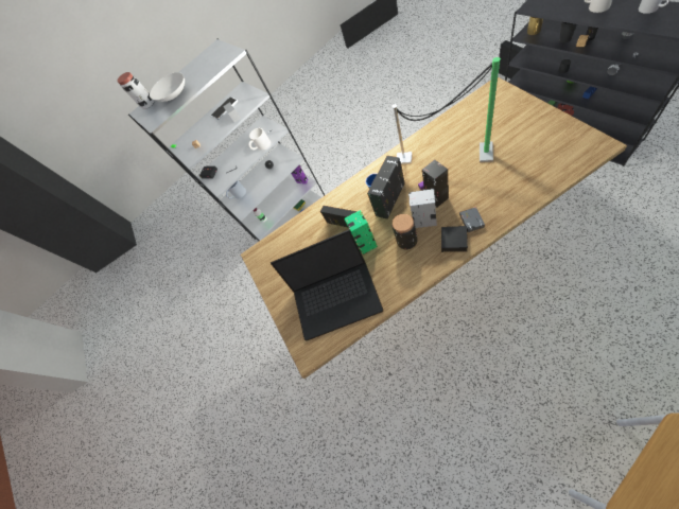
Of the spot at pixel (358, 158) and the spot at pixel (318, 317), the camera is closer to the spot at pixel (318, 317).
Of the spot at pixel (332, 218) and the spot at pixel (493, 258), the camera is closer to the spot at pixel (332, 218).
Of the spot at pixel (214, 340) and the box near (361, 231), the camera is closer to the box near (361, 231).
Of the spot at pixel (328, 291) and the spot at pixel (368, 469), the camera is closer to the spot at pixel (328, 291).
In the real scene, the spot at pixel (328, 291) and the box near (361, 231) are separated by 0.9 feet, point to point.
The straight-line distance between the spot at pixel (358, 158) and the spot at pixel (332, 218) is 4.6 feet.
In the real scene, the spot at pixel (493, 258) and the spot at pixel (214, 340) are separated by 6.3 feet, point to point.
